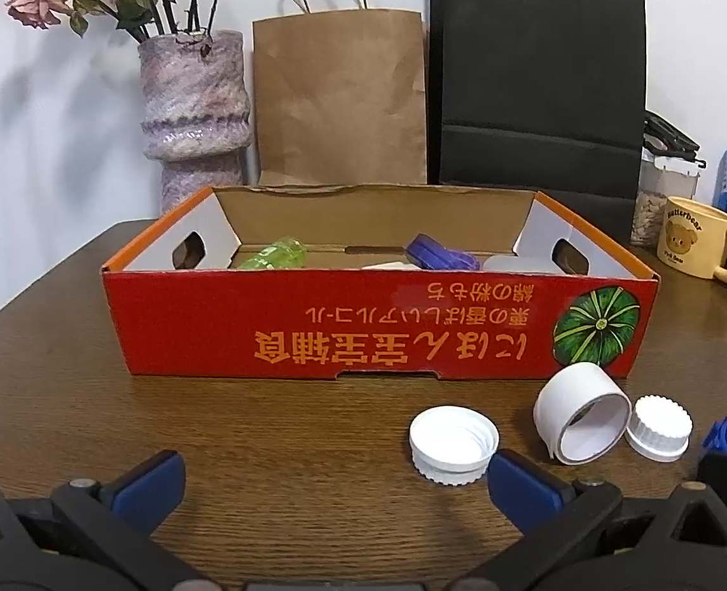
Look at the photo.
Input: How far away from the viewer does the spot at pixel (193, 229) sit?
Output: 376 mm
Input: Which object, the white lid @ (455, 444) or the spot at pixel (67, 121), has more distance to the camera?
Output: The spot at pixel (67, 121)
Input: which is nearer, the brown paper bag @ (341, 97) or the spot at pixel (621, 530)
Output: The spot at pixel (621, 530)
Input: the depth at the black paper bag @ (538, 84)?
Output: 471 mm
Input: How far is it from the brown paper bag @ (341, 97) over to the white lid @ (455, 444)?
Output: 441 mm
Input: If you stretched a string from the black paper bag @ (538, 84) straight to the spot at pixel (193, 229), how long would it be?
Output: 394 mm
